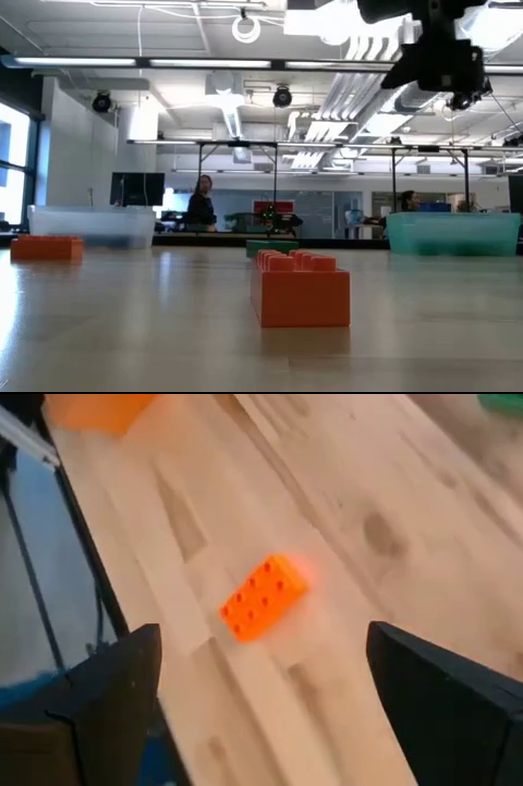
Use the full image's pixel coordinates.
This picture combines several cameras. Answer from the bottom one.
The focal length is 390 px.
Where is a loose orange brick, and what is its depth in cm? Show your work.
Position in the image: (262, 599)
Edge pixels: (229, 631), (297, 563)
Apparent span = sqrt((297 - 229)^2 + (631 - 563)^2) = 96 px
Real span ≈ 7.1 cm
Distance from the camera = focal length * real span / apparent span = 390 * 7.1 / 96 = 28.8 cm
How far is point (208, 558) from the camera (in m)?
0.334
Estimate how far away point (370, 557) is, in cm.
25.1
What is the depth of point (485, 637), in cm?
21.1
